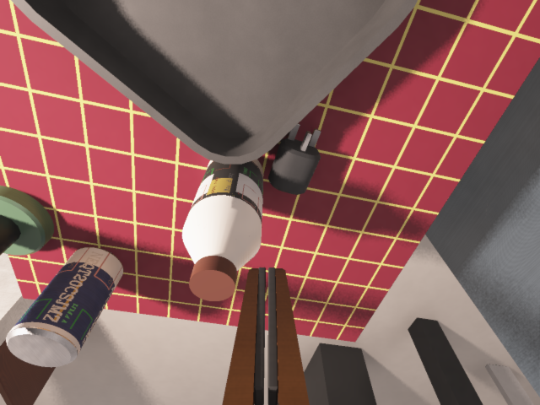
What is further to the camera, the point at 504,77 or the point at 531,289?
the point at 531,289

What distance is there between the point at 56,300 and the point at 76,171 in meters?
0.14

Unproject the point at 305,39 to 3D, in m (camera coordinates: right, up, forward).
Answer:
(0.030, 0.139, 0.250)

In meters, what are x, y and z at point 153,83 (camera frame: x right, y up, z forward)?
(-0.105, 0.106, 0.264)

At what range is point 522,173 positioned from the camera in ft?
1.97

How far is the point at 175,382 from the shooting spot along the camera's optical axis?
1.90m

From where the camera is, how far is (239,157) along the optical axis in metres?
0.26

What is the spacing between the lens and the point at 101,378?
1872 millimetres

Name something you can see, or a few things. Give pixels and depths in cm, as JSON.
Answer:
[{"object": "bottle", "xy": [224, 227], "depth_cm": 20.9}, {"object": "can", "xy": [66, 310], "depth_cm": 30.3}, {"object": "charger", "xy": [295, 162], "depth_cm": 27.6}]

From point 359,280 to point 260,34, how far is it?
33.0cm

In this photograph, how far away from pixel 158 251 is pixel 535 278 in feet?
2.15

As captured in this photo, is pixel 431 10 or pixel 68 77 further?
pixel 68 77

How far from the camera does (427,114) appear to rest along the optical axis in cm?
28.8

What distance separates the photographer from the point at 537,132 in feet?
1.92

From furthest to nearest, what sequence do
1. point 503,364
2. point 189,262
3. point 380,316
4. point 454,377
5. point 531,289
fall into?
point 503,364, point 380,316, point 454,377, point 531,289, point 189,262

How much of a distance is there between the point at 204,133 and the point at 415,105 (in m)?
0.20

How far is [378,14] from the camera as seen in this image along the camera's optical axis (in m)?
0.23

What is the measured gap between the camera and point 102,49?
0.24m
